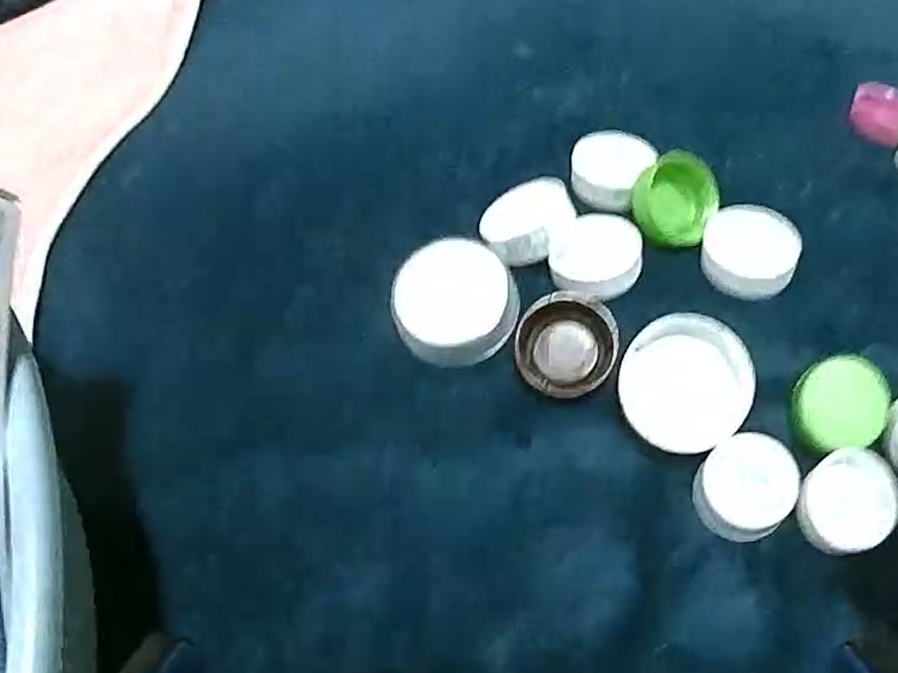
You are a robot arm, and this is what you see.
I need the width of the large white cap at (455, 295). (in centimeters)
4.0 centimeters

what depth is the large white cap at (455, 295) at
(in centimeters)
23.3 centimeters

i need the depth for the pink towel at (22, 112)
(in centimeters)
33.0 centimeters

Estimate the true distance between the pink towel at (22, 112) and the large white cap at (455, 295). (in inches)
12.7 inches

